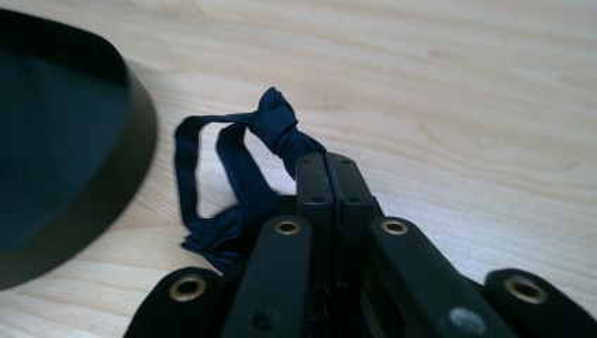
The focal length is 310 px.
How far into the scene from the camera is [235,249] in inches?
5.17

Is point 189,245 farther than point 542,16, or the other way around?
point 542,16

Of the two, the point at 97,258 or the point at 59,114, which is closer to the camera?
the point at 97,258

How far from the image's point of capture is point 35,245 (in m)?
0.13

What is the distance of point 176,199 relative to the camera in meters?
0.16

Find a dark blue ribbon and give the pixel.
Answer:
(278, 130)

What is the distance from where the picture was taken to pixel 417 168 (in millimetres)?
158

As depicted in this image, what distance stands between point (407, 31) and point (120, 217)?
212 millimetres

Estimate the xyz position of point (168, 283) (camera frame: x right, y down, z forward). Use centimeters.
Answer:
(-2.5, 2.2, 5.9)

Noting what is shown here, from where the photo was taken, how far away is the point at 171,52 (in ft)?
0.71

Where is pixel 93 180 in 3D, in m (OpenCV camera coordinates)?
(-0.089, 0.005, 0.133)

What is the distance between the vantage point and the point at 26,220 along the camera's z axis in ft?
0.52

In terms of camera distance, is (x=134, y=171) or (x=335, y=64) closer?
(x=134, y=171)

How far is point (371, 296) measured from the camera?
7.4cm

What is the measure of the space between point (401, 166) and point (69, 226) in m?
0.16

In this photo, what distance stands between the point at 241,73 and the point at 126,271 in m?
0.13

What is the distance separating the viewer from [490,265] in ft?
0.43
